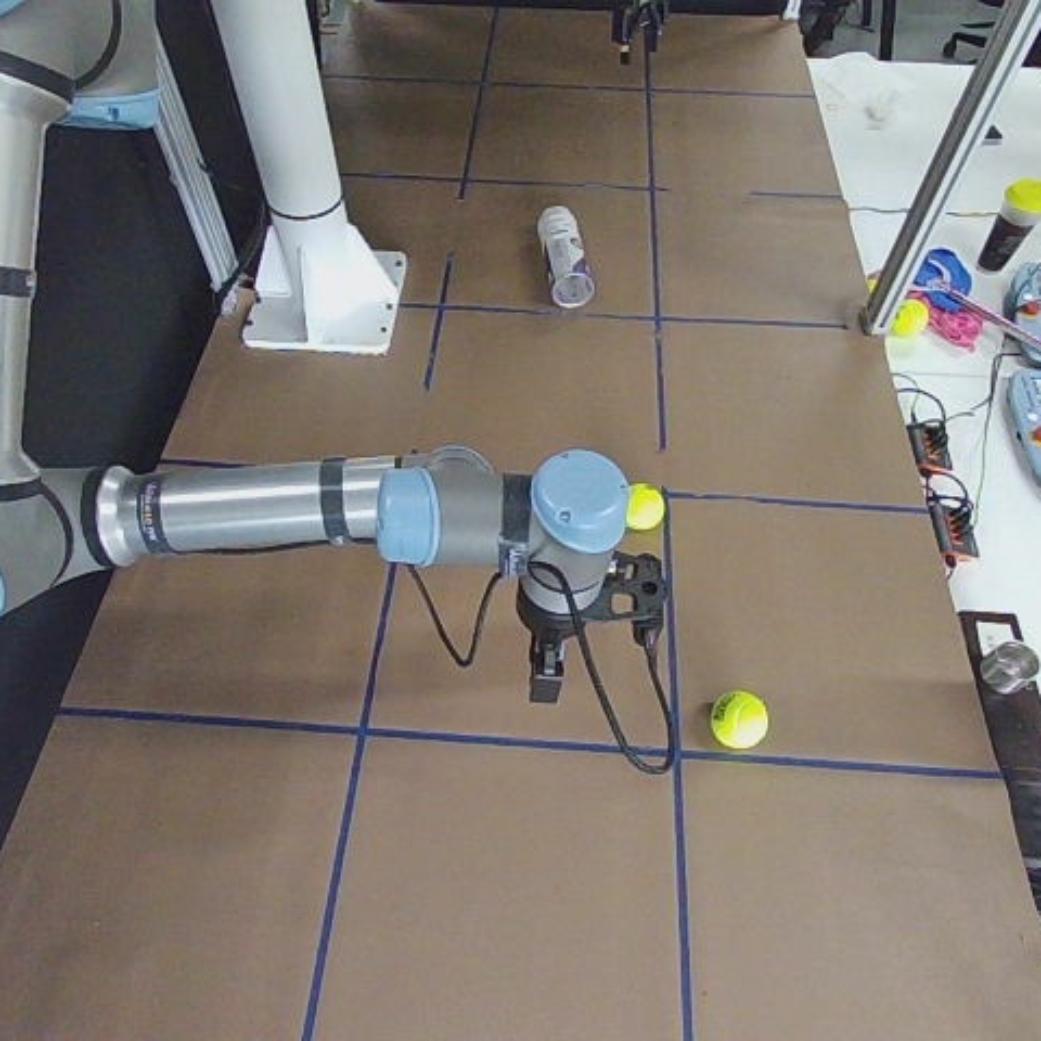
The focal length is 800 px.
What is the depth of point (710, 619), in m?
1.114
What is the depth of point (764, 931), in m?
0.893
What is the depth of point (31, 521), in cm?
61.8
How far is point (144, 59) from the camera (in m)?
0.664
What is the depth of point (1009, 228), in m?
1.635
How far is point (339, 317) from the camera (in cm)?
143.7
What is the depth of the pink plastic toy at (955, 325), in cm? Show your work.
Edges: (931, 313), (979, 337)
True size ≈ 10.3 cm
Size in pixels = √((979 - 931)² + (337 - 313)²) = 54 px
Depth = focal length × true size / size in pixels = 800 × 10.3 / 54 = 152.6 cm
